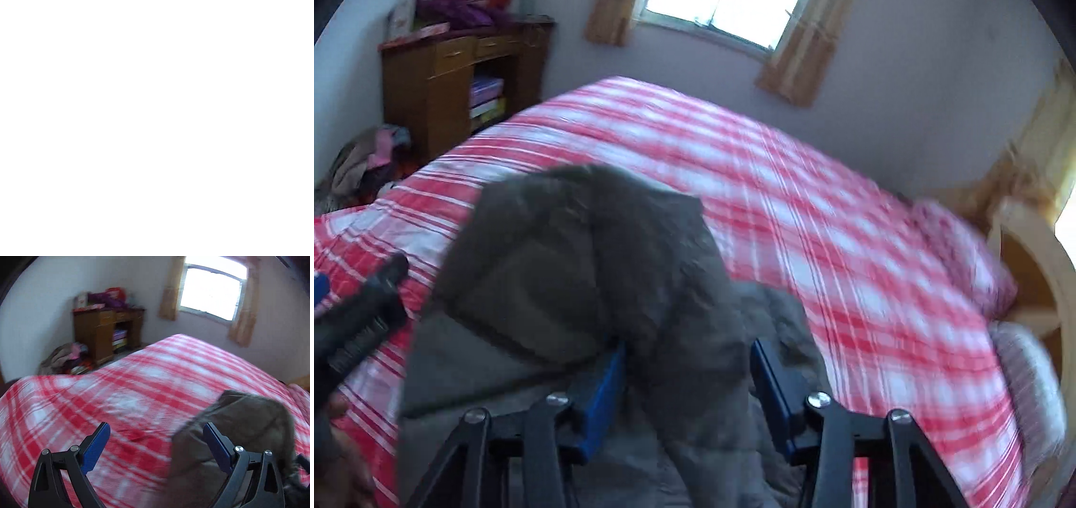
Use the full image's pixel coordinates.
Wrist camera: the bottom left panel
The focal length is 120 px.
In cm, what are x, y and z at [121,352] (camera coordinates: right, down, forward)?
(-60.5, -63.3, 191.6)

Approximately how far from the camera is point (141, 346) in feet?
7.517

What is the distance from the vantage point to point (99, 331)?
1.225 metres

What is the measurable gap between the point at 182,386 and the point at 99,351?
1399 mm

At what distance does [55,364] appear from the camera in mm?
1061

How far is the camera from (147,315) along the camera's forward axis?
1.948m

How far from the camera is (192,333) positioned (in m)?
1.844

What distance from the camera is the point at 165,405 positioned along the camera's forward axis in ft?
1.007

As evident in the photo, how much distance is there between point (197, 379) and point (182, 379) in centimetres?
7.5

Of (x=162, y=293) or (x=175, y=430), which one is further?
(x=162, y=293)

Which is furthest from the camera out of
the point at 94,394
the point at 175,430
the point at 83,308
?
the point at 83,308

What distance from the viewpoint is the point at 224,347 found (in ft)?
5.657

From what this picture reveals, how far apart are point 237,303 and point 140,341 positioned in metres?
2.011

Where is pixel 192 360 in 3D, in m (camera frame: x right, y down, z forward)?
(0.192, -0.159, 0.609)

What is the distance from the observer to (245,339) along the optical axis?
1396 mm

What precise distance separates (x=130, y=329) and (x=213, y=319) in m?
1.437

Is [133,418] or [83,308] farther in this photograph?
[83,308]
